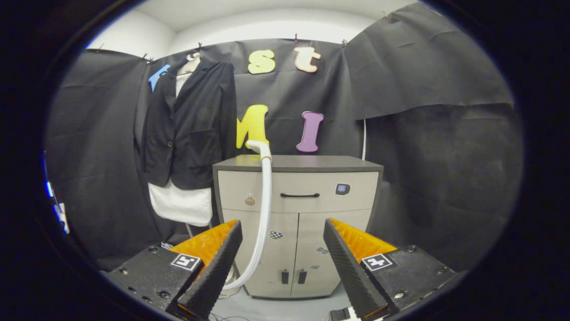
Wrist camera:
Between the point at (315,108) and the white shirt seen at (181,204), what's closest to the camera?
The white shirt seen at (181,204)

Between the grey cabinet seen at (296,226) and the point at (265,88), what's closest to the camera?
The grey cabinet seen at (296,226)

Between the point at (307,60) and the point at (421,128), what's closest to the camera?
The point at (421,128)

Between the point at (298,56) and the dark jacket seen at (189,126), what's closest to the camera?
The dark jacket seen at (189,126)

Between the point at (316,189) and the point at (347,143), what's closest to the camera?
The point at (316,189)

